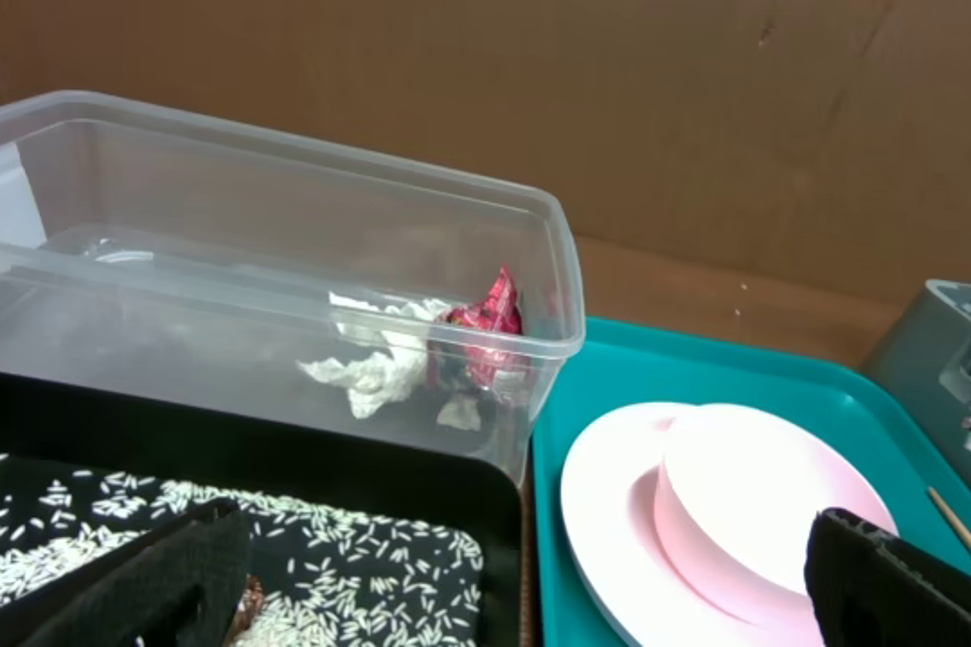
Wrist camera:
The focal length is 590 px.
Should you shift left or right to be lined up with the small white bowl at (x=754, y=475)?
right

How far must I push the gripper forward so the fingertips line up with the small white bowl? Measure in inches.
6.7

